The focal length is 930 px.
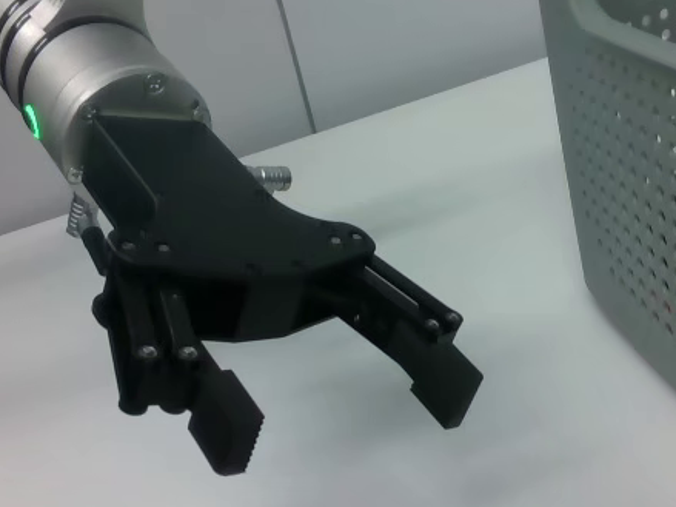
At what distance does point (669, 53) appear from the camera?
0.296 metres

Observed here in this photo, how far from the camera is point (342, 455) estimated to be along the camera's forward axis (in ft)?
1.343

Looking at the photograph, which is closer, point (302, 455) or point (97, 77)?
point (97, 77)

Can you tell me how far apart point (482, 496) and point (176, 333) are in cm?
17.0

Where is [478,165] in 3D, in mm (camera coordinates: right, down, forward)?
(95, -60, 632)

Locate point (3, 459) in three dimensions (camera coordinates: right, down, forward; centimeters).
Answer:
(-16.6, 10.3, 47.1)

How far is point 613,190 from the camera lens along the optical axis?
37.9cm

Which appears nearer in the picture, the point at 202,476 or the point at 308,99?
the point at 202,476

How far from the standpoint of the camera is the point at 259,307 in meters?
0.288

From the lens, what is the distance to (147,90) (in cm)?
34.3

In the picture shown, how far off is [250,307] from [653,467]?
0.584 feet

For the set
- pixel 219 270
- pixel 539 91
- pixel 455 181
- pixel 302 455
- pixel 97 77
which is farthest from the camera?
pixel 539 91

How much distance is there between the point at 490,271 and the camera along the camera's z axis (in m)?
0.510

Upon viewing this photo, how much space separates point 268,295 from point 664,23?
276mm

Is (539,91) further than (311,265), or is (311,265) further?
(539,91)

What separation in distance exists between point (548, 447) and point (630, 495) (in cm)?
4.1

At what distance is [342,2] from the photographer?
2.490 feet

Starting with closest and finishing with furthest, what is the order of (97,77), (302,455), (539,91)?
1. (97,77)
2. (302,455)
3. (539,91)

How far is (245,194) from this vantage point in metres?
0.316

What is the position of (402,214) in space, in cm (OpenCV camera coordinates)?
(4.1, -2.5, 59.6)

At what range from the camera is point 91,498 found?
426 millimetres

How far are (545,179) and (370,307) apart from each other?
1.046ft

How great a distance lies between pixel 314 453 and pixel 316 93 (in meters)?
0.432
